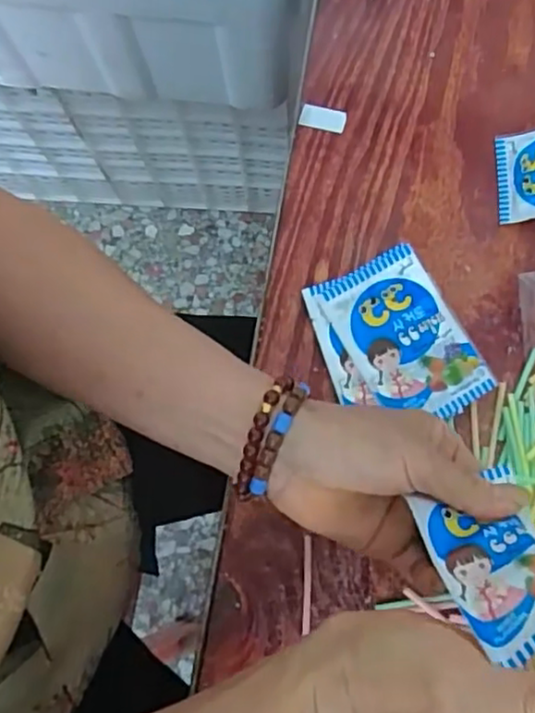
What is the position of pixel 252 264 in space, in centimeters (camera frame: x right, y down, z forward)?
(-2.3, -16.2, 111.1)

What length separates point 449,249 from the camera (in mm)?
425

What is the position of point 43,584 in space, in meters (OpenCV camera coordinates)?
(-0.130, 0.132, 0.419)

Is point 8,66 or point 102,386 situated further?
point 8,66

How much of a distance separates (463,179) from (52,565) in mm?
362

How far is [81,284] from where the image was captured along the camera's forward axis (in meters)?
0.35

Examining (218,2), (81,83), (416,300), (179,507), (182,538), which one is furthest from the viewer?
(182,538)

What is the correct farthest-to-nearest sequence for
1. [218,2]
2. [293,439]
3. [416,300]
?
1. [218,2]
2. [416,300]
3. [293,439]

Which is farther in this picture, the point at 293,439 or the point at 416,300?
the point at 416,300

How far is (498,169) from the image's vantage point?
1.410 feet

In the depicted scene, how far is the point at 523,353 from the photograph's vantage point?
1.340ft

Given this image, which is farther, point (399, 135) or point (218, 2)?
point (218, 2)

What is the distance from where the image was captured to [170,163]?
96.3 cm

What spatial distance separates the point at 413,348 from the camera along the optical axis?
40.4cm

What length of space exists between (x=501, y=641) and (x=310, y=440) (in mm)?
115

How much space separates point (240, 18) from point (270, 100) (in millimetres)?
120

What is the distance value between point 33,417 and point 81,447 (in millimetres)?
35

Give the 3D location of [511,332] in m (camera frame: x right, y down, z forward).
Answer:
(0.161, -0.016, 0.411)

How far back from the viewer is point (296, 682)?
0.28 m

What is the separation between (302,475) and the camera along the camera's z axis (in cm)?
32.3

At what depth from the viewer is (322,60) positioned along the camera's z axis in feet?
1.50

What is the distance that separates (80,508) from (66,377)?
0.405ft

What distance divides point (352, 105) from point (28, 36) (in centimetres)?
34.9
